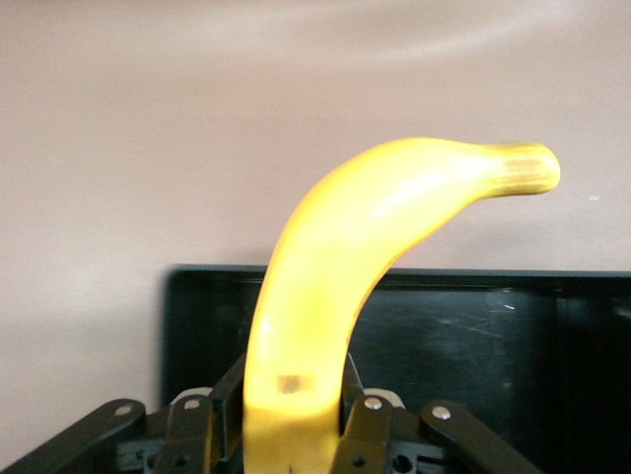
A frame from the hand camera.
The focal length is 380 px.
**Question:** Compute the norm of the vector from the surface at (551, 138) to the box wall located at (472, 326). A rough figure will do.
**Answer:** Approximately 18 cm

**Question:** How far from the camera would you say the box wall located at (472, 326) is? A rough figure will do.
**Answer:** Approximately 33 cm

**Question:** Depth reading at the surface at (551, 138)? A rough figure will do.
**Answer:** Approximately 34 cm

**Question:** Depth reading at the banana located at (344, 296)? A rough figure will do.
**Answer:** Approximately 12 cm

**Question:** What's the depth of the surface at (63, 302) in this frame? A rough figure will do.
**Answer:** Approximately 34 cm

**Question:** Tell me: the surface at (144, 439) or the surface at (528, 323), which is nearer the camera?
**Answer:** The surface at (144, 439)

